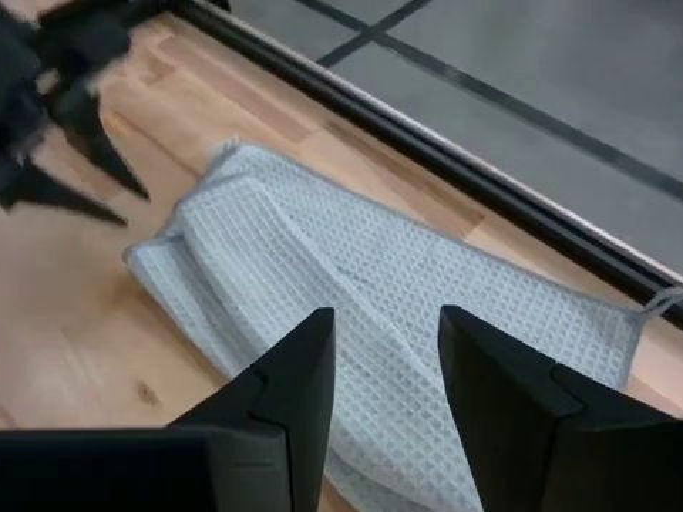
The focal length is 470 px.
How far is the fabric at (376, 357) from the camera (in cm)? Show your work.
Physical size ≈ 19.4 cm
Endpoints: (334, 484), (421, 227)
Size in pixels = √((421 - 334)² + (484 - 227)²) = 271 px
Depth = focal length · physical size / size in pixels = 470 · 19.4 / 271 = 33.6 cm
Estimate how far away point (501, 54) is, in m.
1.869
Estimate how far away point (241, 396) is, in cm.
6.5
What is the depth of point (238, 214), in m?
0.351
